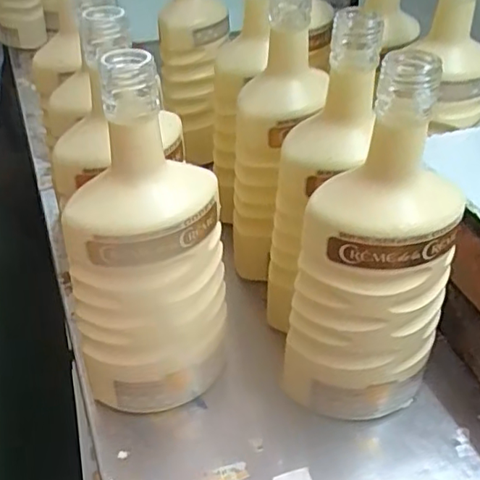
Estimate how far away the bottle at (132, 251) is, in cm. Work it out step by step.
Endpoints: (128, 48), (157, 413)
Real size ≈ 23.9 cm
Size in pixels = √((157 - 128)² + (413 - 48)²) = 366 px
Focal length ≈ 580 px
Depth = focal length · real size / size in pixels = 580 · 23.9 / 366 = 37.9 cm
